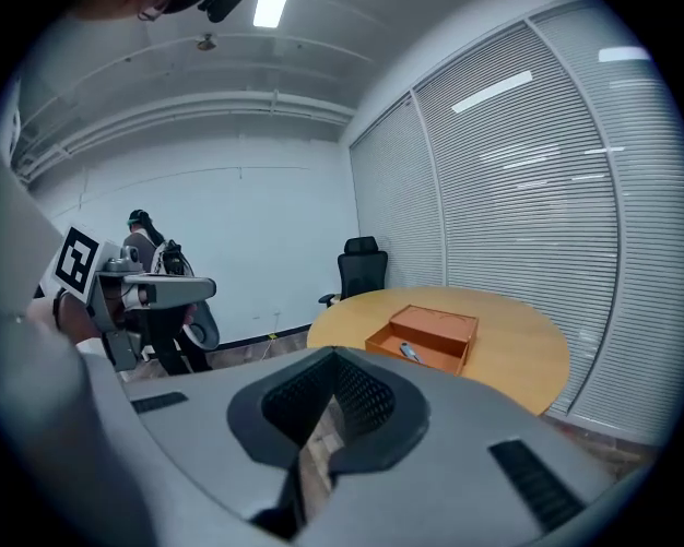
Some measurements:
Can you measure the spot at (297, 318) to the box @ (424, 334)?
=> 1.91 m
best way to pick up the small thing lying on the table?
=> Come down from above into the open box and pinch the item gently by its sides, keeping the jaws clear of the box walls.
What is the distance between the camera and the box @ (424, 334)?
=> 0.42 m
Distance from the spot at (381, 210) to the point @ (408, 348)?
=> 1.50 m
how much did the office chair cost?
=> Can't tell, nothing in the photo shows the chair's price.
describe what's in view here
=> A gripper's jaws fill the foreground, with a round wooden table beyond them holding an open orange-brown box with a small item in it. A black office chair sits behind the table, next to large windows with closed blinds. On the left, a person with a backpack stands near a white wall, and another handheld device with a black-and-white marker is in view.
